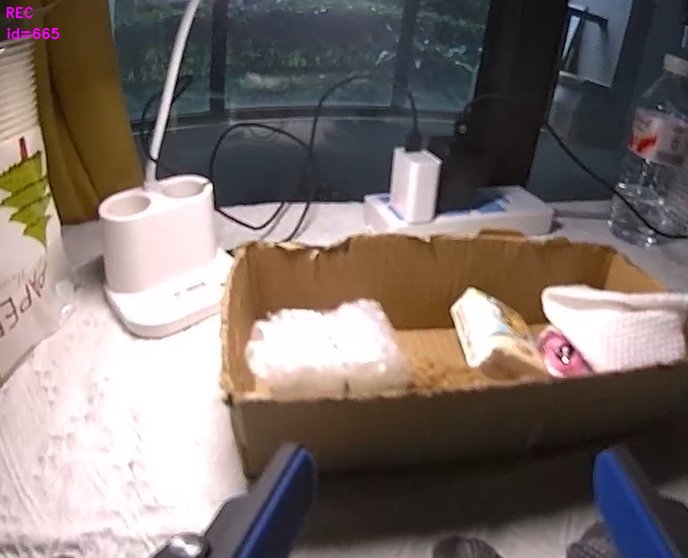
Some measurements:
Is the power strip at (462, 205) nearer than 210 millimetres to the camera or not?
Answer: no
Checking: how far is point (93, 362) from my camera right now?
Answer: It's 282 millimetres away.
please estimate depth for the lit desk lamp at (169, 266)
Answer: 339 millimetres.
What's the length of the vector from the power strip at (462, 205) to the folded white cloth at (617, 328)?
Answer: roughly 228 millimetres
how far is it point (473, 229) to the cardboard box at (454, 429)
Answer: Straight line: 273 millimetres.
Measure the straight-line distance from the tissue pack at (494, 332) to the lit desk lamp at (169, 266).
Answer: About 235 millimetres.
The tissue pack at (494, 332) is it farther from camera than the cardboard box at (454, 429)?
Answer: yes
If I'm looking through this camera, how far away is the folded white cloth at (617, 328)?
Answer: The depth is 234 millimetres.
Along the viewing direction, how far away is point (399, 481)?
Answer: 217 millimetres from the camera.
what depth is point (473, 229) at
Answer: Roughly 436 millimetres from the viewpoint.
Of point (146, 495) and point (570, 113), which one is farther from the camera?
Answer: Point (570, 113) is deeper.
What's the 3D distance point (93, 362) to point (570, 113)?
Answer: Estimated: 2307 millimetres.
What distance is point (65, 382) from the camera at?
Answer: 265 millimetres from the camera.
